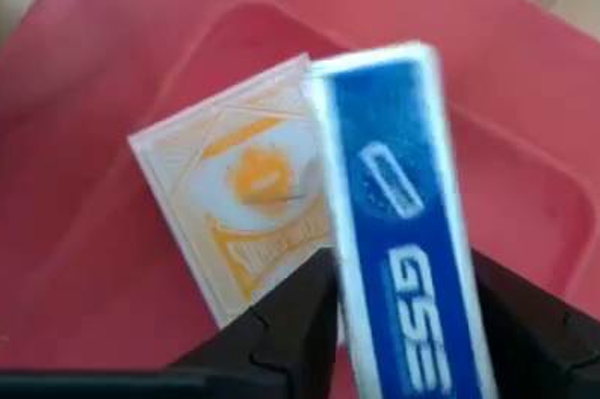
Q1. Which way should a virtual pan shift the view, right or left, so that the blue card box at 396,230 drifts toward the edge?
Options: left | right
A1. left

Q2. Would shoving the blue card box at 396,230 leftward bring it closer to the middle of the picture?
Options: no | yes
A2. yes

